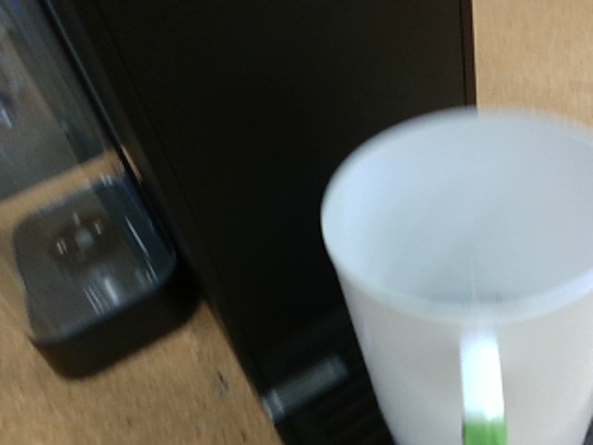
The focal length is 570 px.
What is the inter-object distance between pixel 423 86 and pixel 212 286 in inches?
3.95

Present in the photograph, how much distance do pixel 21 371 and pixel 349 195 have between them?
0.218m

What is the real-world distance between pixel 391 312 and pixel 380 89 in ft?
0.296

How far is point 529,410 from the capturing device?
0.133 m

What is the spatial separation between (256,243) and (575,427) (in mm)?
109

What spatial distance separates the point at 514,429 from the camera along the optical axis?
13.6cm

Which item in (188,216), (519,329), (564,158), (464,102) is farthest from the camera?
(464,102)

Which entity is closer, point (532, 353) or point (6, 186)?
point (532, 353)

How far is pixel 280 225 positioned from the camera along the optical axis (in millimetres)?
196

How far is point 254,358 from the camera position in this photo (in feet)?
0.725

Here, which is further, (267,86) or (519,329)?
(267,86)

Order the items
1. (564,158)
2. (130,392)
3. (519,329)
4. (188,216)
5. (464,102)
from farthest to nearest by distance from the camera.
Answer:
(130,392)
(464,102)
(188,216)
(564,158)
(519,329)

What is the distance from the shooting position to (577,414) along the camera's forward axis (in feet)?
0.471

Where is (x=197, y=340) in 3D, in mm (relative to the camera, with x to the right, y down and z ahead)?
(-53, 58, 277)

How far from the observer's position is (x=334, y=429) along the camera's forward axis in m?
0.193

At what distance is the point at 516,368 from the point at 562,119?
0.867 ft

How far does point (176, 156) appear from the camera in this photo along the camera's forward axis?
0.549 feet

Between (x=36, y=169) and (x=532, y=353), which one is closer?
(x=532, y=353)

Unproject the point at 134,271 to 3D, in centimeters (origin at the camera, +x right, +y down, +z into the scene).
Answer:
(-7.9, 2.3, 26.1)

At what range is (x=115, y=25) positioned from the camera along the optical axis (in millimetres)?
142

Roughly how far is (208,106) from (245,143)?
17 millimetres

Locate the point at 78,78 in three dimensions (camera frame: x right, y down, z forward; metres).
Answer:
(-0.085, -0.053, 0.213)

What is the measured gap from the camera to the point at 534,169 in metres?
0.160
